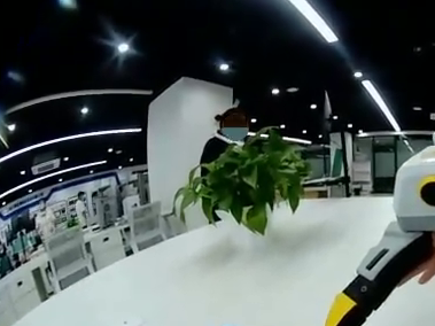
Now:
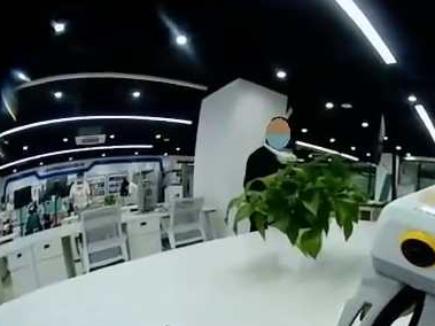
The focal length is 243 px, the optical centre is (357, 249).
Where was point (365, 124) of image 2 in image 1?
[313, 106]
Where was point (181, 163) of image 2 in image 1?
[137, 173]
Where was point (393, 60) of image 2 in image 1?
[334, 37]
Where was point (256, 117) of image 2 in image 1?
[203, 113]
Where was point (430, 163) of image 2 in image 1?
[384, 137]
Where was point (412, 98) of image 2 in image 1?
[358, 73]
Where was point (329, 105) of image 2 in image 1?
[275, 91]
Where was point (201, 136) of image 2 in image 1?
[151, 141]
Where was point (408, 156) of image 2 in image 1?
[360, 133]
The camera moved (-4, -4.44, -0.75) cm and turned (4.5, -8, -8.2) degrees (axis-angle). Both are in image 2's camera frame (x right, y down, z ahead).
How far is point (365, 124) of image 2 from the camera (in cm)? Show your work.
Match in image 1: (313, 106)
Lens distortion: too large to triangulate
Estimated depth ≈ 459.2 cm
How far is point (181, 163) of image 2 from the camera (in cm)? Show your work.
Match in image 1: (137, 173)
Lens distortion: too large to triangulate
Estimated depth ≈ 419.6 cm
